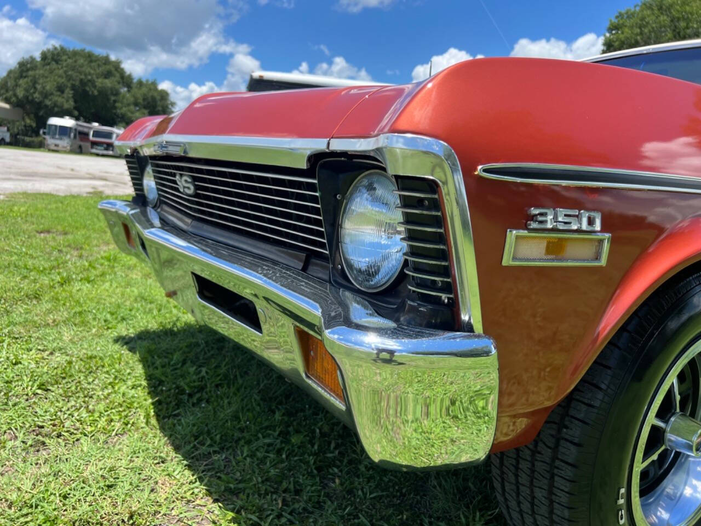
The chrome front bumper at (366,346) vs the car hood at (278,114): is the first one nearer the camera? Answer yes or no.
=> Yes.
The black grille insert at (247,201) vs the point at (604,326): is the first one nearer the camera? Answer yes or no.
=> No.
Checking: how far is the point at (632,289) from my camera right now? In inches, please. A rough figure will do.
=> Looks like 68 inches.
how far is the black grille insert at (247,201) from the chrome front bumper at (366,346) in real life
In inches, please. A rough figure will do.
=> 32 inches or so.
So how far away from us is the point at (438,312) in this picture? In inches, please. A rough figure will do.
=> That's 66 inches.
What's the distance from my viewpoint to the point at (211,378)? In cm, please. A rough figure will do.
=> It's roughly 286 centimeters from the lens.
